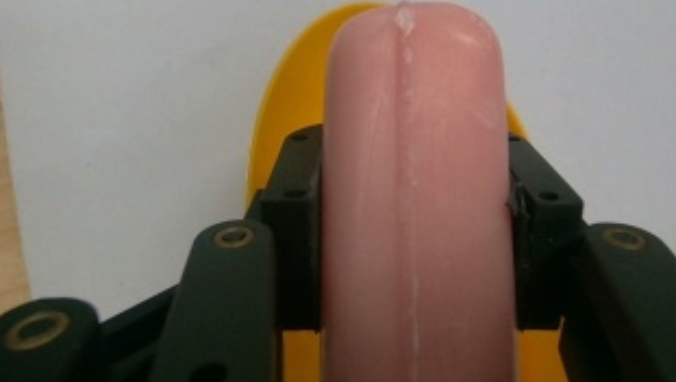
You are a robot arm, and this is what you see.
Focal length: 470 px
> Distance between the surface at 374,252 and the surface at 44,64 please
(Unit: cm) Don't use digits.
Sixteen centimetres
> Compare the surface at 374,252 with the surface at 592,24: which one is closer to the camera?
The surface at 374,252
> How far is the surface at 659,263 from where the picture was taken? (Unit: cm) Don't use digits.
Six centimetres
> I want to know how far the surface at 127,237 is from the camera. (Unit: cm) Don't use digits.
Sixteen centimetres
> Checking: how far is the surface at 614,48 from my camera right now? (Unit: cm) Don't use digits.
Eighteen centimetres
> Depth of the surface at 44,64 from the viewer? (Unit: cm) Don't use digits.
Seventeen centimetres
